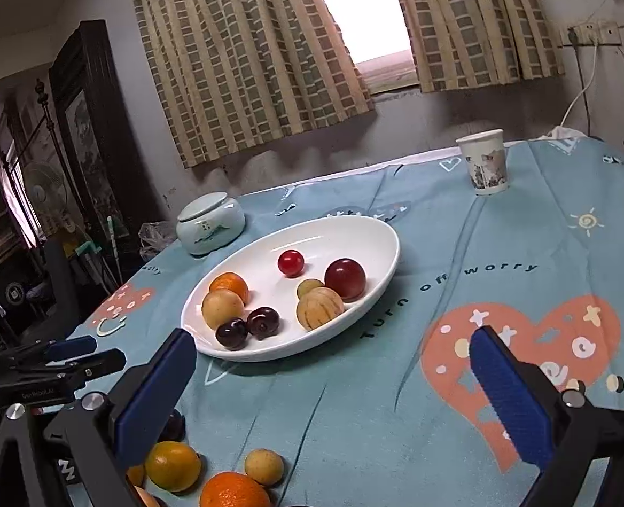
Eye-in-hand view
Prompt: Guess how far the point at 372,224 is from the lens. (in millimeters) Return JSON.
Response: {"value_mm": 384}

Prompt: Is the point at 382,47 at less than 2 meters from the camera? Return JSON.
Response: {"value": true}

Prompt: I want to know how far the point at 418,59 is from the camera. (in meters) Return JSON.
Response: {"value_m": 0.803}

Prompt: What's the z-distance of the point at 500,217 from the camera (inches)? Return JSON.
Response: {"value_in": 13.4}

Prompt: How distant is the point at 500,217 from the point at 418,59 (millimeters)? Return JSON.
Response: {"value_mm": 705}

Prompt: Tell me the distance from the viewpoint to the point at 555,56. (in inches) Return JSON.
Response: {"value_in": 24.4}

